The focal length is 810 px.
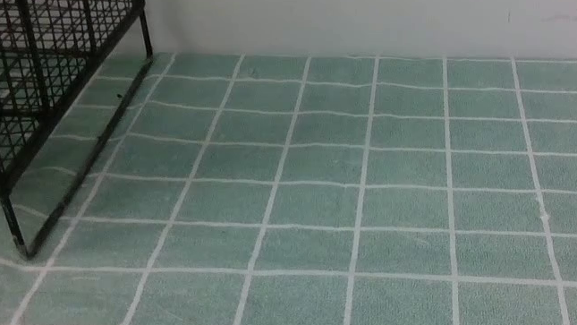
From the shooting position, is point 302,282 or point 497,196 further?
point 497,196

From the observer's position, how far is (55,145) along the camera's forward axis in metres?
0.488

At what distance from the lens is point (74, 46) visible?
520 mm

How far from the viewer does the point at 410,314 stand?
349 mm

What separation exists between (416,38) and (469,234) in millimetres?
207

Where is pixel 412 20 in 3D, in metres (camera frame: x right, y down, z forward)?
(0.085, -0.098, 0.554)

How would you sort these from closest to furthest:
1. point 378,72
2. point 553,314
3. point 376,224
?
point 553,314
point 376,224
point 378,72

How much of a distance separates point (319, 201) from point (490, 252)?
0.095 m

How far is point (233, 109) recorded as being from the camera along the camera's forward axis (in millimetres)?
517

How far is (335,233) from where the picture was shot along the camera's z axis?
0.403m

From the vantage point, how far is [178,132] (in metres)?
0.498

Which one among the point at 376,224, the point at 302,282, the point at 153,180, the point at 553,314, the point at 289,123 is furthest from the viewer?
the point at 289,123

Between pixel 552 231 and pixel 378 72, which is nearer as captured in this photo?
pixel 552 231

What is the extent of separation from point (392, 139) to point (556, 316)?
16.6 centimetres

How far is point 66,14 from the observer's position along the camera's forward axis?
0.525m

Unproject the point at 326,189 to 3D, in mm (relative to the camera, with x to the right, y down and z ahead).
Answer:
(20, 14, 435)

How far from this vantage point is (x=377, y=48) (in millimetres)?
571

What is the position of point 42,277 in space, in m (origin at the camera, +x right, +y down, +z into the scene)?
(-0.113, 0.053, 0.389)

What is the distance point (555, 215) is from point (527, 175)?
0.038m

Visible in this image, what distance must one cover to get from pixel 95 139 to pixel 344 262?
0.189 m

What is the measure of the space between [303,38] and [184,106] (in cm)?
10.4

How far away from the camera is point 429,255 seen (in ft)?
1.253

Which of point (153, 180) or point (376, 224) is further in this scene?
point (153, 180)
